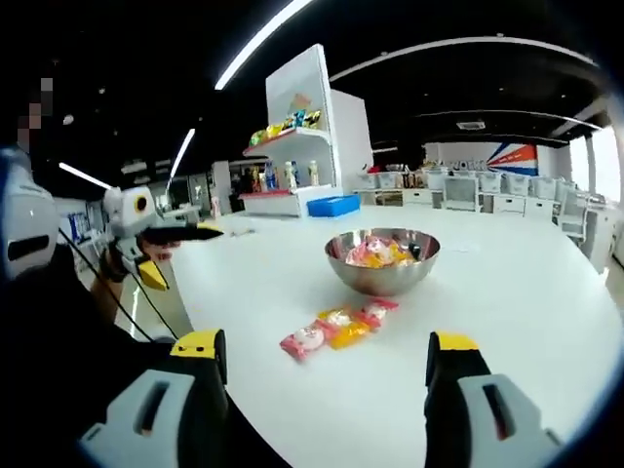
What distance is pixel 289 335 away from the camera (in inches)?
10.66

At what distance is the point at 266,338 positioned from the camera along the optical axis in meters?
0.290

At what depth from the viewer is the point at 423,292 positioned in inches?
12.93

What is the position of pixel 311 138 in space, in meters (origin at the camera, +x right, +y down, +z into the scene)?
(-0.067, -0.659, 1.304)

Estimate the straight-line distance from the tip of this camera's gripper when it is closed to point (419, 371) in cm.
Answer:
14.4

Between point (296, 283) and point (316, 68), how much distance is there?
4.905 ft

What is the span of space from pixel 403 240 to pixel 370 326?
21.2cm

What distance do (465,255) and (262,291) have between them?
0.517 metres

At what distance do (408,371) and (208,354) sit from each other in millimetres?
207

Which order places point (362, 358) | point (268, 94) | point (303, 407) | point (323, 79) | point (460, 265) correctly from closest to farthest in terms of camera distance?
point (303, 407) < point (362, 358) < point (460, 265) < point (323, 79) < point (268, 94)

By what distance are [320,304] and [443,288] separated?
0.771ft

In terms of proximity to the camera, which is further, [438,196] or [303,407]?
[438,196]

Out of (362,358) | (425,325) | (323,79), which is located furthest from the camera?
(323,79)

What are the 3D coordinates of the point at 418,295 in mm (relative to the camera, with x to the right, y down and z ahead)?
(173, 108, 325)

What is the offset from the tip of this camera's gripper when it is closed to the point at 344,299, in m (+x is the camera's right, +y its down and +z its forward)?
(0.033, 0.068, 0.247)

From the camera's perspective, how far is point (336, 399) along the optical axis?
0.163 metres

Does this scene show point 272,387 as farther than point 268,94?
No

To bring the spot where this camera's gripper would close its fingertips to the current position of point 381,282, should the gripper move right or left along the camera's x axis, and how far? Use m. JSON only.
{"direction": "right", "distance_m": 0.073}

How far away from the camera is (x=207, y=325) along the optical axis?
0.340m

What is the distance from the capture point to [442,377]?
5.6 centimetres

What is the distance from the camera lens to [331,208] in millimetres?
1160

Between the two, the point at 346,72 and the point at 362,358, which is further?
the point at 346,72

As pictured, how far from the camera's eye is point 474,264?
36.5cm

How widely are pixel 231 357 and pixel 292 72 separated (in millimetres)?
1864

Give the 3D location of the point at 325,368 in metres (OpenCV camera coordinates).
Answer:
(0.005, 0.163, 0.214)

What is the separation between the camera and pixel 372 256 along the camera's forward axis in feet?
1.202

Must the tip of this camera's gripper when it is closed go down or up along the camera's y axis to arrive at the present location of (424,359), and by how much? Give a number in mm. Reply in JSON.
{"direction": "down", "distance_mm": 91}
